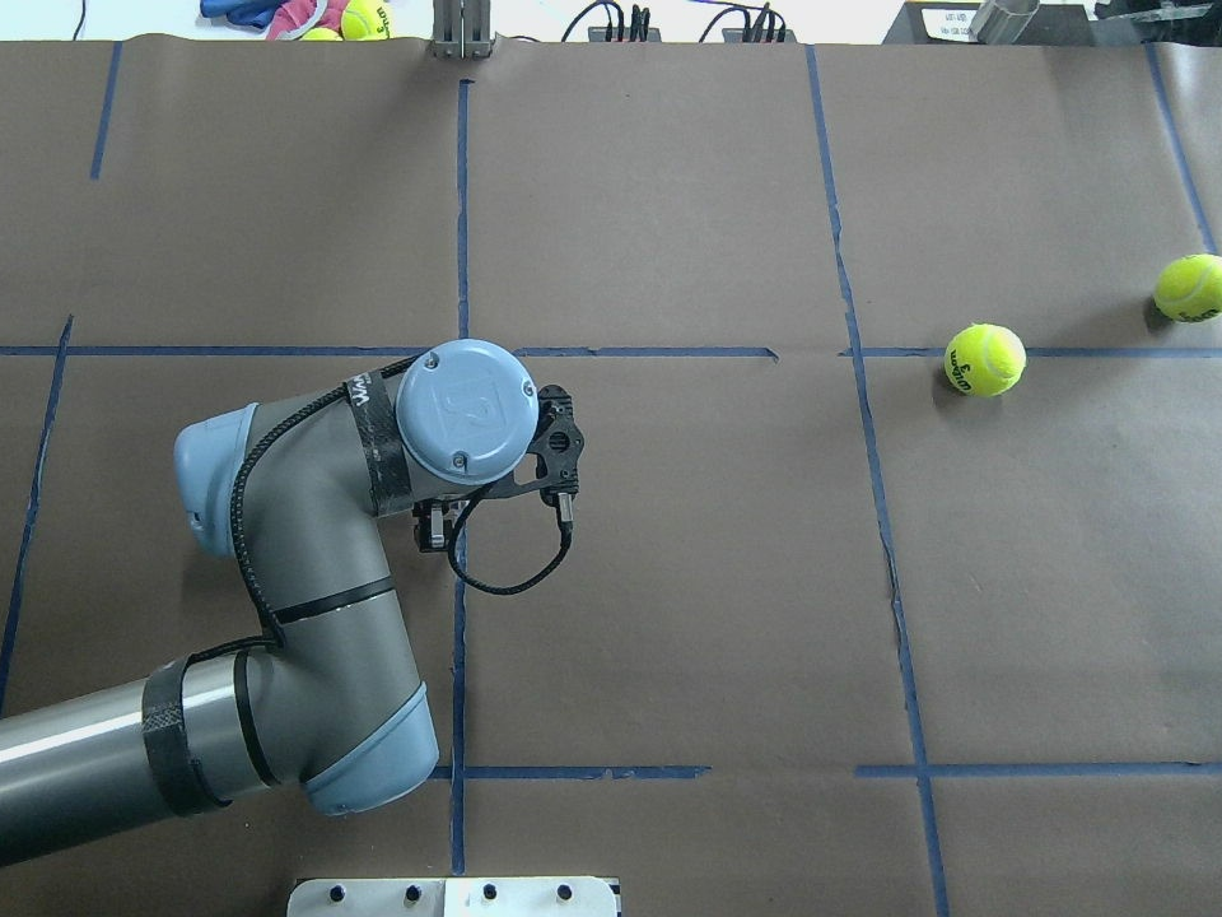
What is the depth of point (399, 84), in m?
1.018
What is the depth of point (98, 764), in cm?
44.7
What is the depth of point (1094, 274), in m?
0.935
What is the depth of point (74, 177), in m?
0.970
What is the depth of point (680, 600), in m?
0.812
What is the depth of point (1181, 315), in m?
0.904
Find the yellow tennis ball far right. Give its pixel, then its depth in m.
(1199, 287), 0.871 m
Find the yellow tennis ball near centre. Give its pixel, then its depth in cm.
(980, 359), 83.6 cm
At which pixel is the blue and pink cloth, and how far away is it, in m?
(285, 21), 1.165 m
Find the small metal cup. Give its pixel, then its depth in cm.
(994, 22), 107.8 cm
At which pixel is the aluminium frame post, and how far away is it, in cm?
(461, 28), 99.2 cm
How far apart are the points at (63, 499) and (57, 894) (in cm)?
33.7
